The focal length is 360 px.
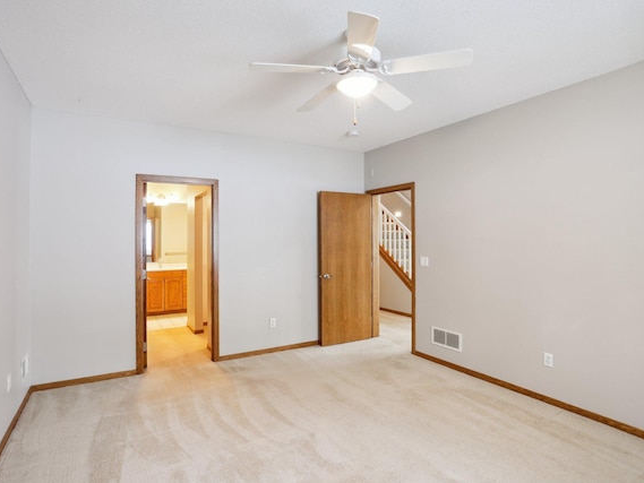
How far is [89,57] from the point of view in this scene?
242cm

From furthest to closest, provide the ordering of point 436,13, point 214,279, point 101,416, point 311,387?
point 214,279 > point 311,387 > point 101,416 > point 436,13

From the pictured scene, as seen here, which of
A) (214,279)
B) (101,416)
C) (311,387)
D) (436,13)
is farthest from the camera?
(214,279)

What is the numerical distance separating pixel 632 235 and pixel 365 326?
125 inches

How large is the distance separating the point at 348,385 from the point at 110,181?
3.12 meters

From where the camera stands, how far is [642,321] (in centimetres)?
268

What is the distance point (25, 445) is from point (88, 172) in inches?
92.8

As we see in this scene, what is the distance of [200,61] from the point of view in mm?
2512

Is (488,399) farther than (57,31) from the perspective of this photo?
Yes

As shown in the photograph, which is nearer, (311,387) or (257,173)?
(311,387)

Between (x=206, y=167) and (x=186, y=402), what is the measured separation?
2457mm

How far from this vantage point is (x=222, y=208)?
4205 mm

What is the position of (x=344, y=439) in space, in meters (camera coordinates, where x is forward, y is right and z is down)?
(2.56, 0.16, 1.39)

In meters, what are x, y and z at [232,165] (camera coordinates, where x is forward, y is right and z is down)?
(4.28, -1.06, -0.90)

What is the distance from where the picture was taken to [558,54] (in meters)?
2.53

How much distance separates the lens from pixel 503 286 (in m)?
3.55

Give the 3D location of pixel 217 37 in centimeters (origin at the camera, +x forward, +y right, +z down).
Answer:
(222, -64, -126)

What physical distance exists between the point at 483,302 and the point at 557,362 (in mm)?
797

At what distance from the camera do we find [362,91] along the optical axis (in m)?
2.19

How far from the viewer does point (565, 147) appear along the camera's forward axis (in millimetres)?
3089

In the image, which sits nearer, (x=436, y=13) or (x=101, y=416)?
(x=436, y=13)

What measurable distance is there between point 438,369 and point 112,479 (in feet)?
10.3

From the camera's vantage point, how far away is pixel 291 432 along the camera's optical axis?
2.63 m
